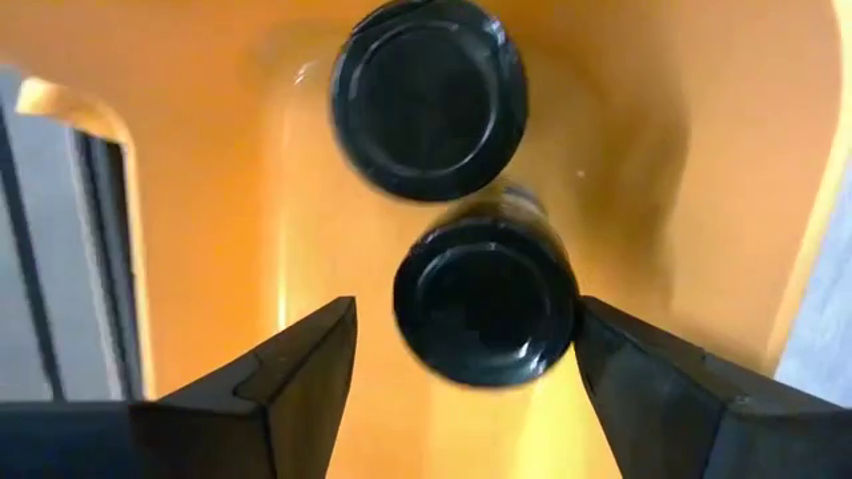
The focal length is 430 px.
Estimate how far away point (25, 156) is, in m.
0.239
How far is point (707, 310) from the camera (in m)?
0.102
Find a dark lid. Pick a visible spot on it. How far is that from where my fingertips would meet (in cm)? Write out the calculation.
Where the fingertips would meet: pixel (469, 318), depth ≈ 11.0 cm
Dark lid: pixel (430, 85), depth ≈ 8.7 cm
Forward = object depth − fingertip depth = 8.7 − 11.0 = -2.3 cm
Right of the fingertips ≈ -1.0 cm
Down from the fingertips ≈ -5.1 cm
Total distance = √(forward² + right² + down²) = √((-2.3)² + (-1.0)² + (-5.1)²) = 5.7 cm
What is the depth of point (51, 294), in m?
0.264
